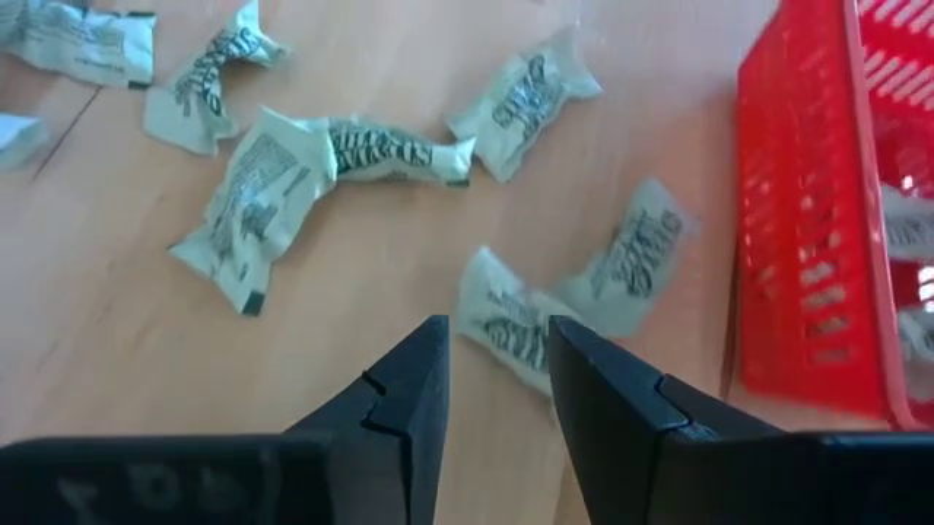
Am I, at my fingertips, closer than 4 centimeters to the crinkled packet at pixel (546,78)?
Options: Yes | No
No

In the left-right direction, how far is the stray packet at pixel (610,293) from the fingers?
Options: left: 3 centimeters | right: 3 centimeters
right: 3 centimeters

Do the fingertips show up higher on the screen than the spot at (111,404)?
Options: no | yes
yes

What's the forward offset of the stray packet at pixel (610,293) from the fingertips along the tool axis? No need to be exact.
3 centimeters

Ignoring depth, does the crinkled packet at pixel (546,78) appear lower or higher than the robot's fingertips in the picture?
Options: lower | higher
higher

